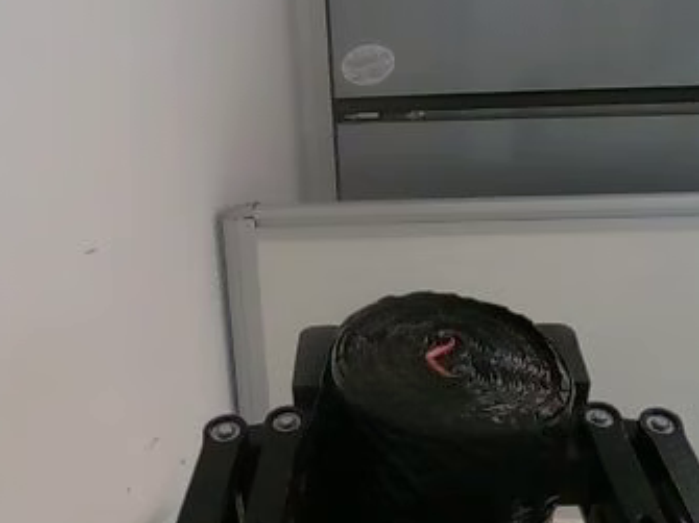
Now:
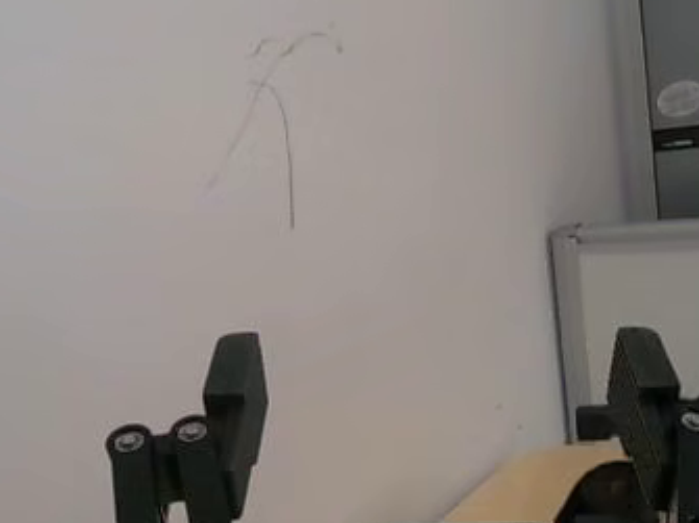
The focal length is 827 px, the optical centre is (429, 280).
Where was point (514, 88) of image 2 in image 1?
[176, 22]
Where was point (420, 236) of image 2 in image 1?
[43, 211]
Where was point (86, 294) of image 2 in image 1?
out of view
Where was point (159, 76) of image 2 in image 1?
out of view
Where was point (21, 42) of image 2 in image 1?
out of view
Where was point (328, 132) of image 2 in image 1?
out of view
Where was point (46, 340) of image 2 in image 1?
out of view
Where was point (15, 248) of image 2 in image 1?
out of view
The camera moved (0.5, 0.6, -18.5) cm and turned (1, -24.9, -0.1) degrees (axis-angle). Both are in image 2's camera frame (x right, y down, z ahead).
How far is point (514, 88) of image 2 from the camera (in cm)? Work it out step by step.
Same point in image 1: (176, 22)
Lens distortion: small
With the camera's turn undone = (176, 22) rotated by (-1, 24.9, 0.1) degrees = (544, 46)
Disparity in y = 46 - 88 = -42 px
Pixels from centre = 46 - 280 = -234 px
Depth = (focal length * move down - pixels from centre * move ahead) / disparity = (827 * 0.6 - (-234) * (-18.5)) / (-42) = (496.2 - 4329) / (-42) = -3832.8 / (-42) = 91.3 cm
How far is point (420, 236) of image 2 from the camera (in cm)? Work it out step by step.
Same point in image 1: (43, 211)
Lens distortion: small
With the camera's turn undone = (43, 211) rotated by (-1, 24.9, 0.1) degrees = (428, 231)
Disparity in x = 428 - 420 = 8 px, too small to triangulate
Estimated depth ~ 75.4 cm
